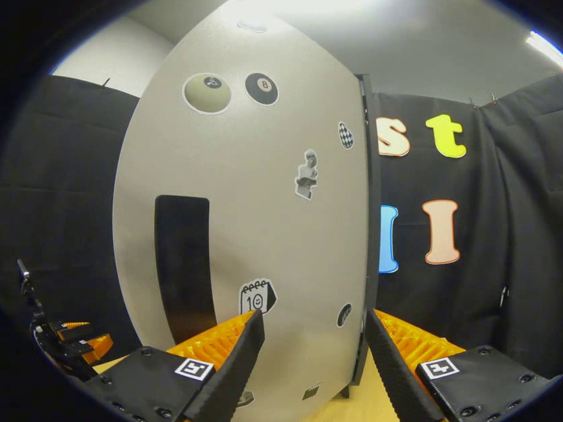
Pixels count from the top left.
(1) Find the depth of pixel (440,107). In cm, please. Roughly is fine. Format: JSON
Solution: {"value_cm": 75}
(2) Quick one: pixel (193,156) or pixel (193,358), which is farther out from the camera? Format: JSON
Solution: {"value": "pixel (193,156)"}
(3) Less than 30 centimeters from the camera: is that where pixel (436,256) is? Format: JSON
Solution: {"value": false}
